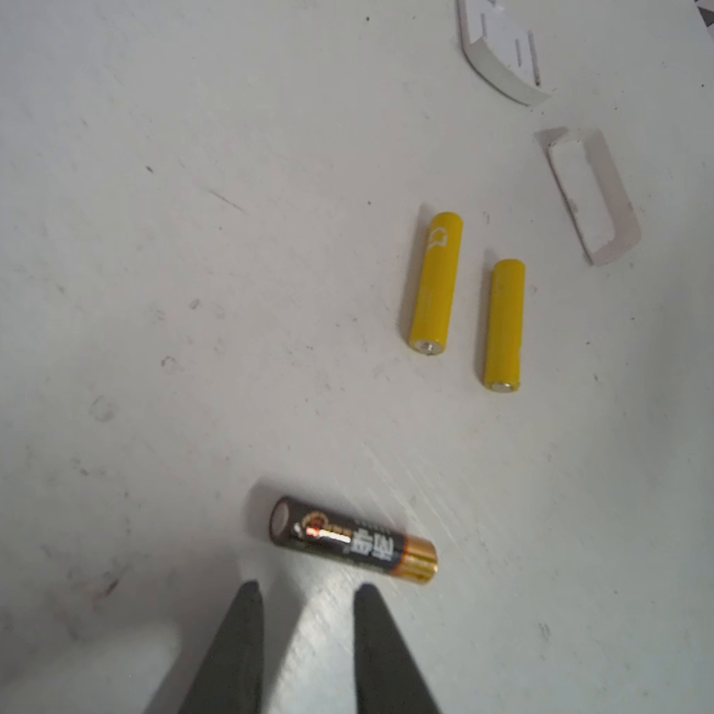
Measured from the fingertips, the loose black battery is 18 mm away.
